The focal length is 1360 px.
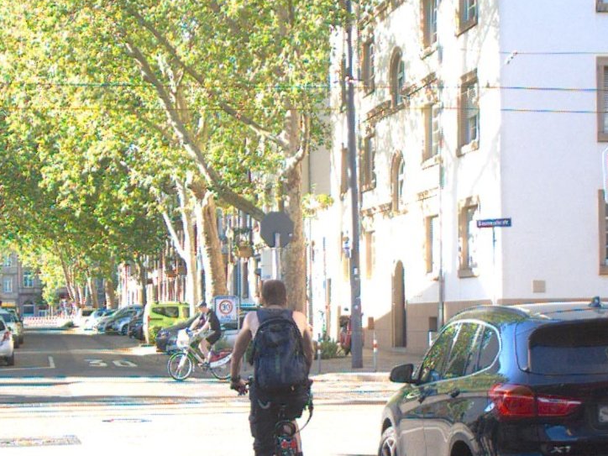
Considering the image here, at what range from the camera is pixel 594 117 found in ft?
115

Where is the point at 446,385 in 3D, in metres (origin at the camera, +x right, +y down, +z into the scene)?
(1.02, 1.08, 9.78)

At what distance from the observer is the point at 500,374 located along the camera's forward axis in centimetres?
866

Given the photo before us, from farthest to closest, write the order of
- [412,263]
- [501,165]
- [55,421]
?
1. [412,263]
2. [501,165]
3. [55,421]

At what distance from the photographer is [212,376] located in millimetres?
34357

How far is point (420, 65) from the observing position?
41415mm

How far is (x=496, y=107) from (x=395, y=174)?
384 inches

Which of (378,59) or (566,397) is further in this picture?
(378,59)

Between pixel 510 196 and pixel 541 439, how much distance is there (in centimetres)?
2658

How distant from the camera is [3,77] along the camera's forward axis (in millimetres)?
43408

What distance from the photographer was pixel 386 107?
45017 mm

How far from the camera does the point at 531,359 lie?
866 cm

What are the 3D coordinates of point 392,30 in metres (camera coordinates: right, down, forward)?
(2.83, -6.05, 44.51)

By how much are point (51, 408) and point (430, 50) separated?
796 inches

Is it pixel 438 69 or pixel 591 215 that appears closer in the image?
pixel 591 215

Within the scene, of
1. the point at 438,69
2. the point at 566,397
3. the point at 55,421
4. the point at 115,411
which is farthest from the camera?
the point at 438,69

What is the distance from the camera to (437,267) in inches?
1590

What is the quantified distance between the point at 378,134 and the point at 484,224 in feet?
44.9

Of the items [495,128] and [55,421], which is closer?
[55,421]

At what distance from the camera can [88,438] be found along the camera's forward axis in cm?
1761

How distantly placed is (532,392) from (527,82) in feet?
88.9

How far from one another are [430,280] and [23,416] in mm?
20695

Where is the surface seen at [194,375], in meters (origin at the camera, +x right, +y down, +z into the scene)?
(-2.66, 3.41, 32.62)
